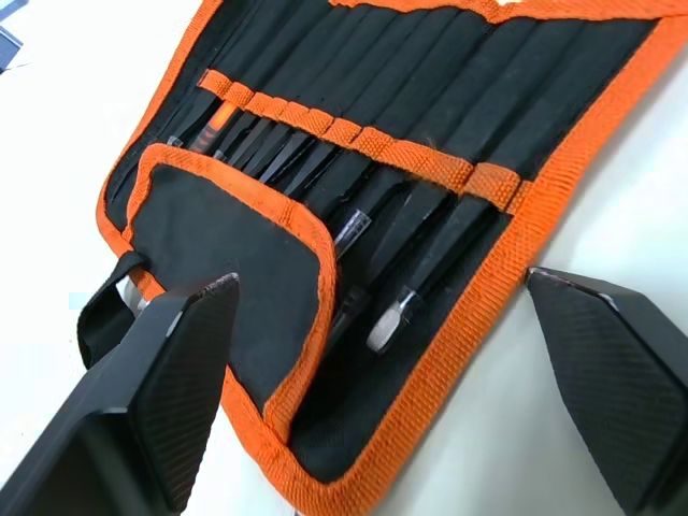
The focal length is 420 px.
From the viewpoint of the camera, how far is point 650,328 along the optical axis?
65 millimetres

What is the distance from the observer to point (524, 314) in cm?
9.9

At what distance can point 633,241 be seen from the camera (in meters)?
0.092

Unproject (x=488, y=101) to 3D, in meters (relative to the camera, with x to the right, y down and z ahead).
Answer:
(0.040, -0.043, 0.117)

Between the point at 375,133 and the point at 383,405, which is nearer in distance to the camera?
the point at 383,405

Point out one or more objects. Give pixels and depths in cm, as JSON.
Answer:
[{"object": "tweezers", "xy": [395, 235], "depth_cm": 11.7}]

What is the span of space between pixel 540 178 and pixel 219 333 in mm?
82

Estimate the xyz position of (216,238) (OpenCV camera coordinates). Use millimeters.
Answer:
(-49, -7, 161)

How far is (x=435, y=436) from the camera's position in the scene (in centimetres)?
9.6

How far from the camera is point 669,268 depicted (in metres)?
0.088

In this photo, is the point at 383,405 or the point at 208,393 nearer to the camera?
the point at 208,393

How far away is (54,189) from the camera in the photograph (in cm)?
29.1

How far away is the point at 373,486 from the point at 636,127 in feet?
0.339

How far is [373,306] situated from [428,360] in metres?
0.021

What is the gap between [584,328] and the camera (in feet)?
0.252

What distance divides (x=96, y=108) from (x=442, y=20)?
0.944 feet

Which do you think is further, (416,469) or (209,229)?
(209,229)

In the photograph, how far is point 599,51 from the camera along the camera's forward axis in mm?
106
